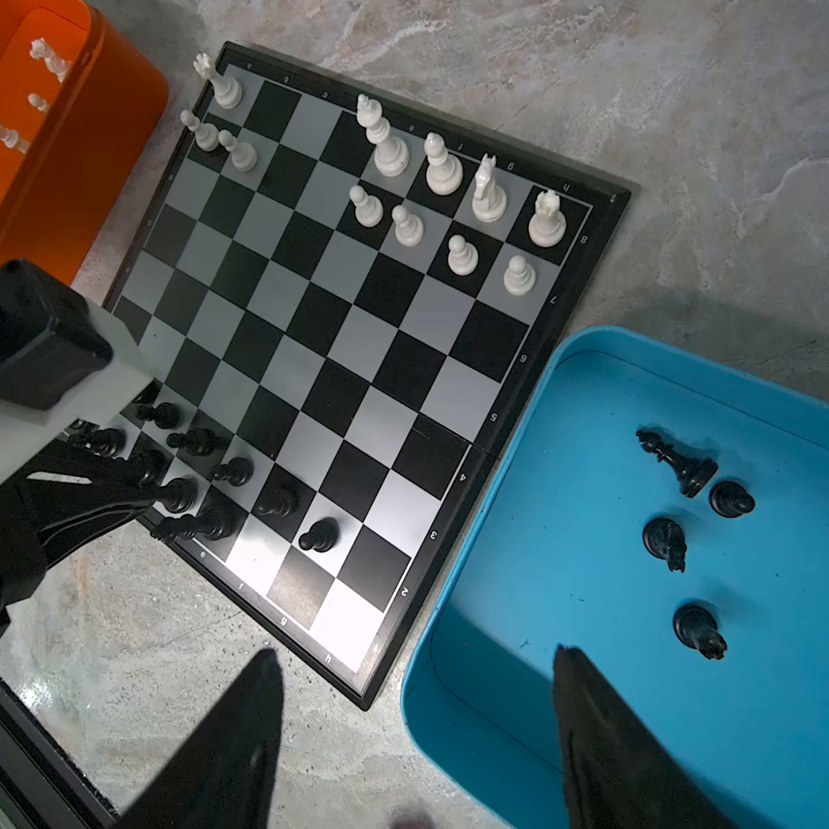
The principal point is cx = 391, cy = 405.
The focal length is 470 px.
Q: Along the camera's axes (x forward, y right, z up), how many millimeters is the pawn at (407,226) from the gripper's fingertips in x, in y, and in z? Make each value positive if it lies on that axis's positive side of the fingertips.
A: (158, -3, 142)
